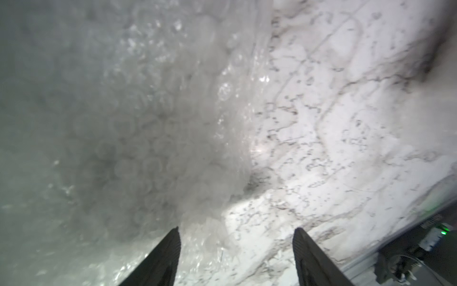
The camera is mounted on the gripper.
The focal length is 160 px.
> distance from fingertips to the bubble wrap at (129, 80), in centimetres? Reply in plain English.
Distance from the fingertips to the bubble wrap at (129, 80): 9.2 centimetres.
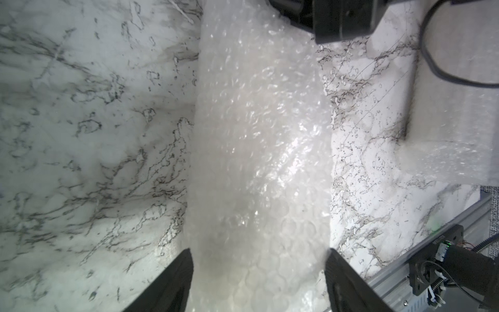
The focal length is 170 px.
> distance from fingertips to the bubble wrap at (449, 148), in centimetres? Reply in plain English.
Distance from the fingertips to the bubble wrap at (449, 148): 29.9 centimetres.
